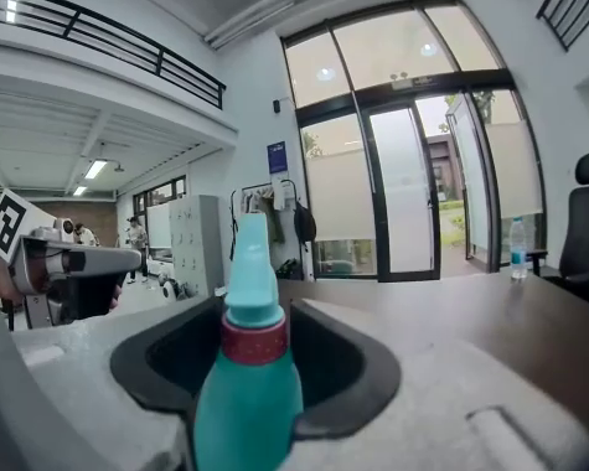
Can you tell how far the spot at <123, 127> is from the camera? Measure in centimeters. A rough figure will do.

Roughly 164 cm.

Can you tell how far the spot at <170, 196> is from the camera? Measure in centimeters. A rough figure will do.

Roughly 378 cm.

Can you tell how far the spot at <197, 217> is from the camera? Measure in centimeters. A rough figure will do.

Roughly 262 cm.

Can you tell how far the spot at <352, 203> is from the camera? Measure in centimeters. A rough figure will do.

Roughly 254 cm.

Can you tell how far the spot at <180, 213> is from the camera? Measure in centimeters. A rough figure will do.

Roughly 275 cm.

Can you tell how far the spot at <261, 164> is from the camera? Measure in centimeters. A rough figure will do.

Roughly 258 cm.

